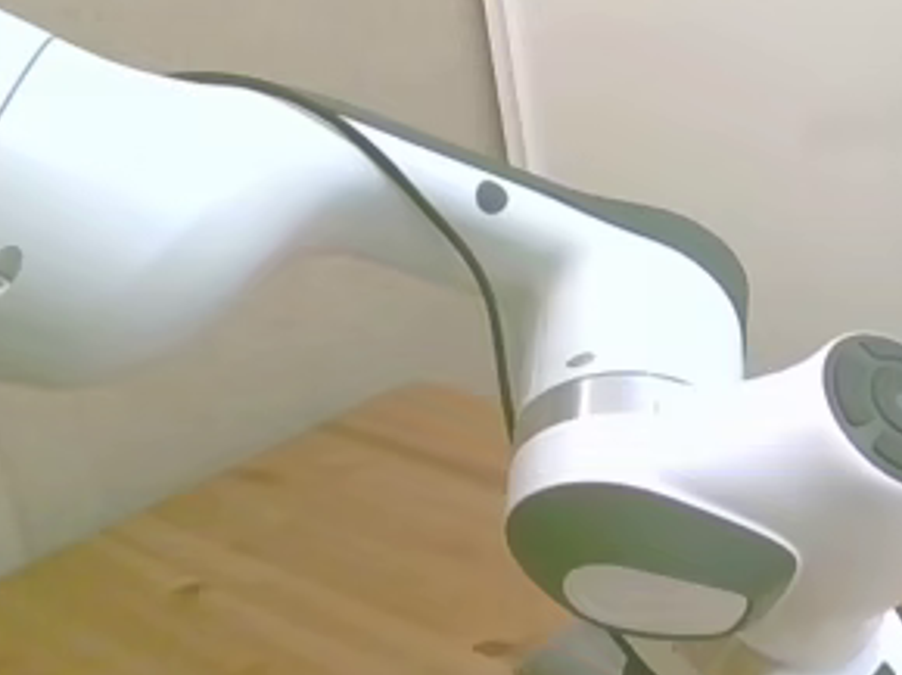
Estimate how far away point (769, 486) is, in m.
0.44
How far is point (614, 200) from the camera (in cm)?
52.9
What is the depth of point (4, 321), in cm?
35.5
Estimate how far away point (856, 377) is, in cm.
44.3
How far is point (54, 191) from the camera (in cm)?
35.1
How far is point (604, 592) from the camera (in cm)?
45.7
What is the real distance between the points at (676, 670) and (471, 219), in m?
0.27
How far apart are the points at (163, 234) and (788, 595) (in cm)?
27.1
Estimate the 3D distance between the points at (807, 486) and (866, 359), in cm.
5.2
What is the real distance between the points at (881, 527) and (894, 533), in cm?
0.6
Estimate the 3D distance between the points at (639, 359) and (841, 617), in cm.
13.3
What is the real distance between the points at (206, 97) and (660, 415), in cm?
19.6
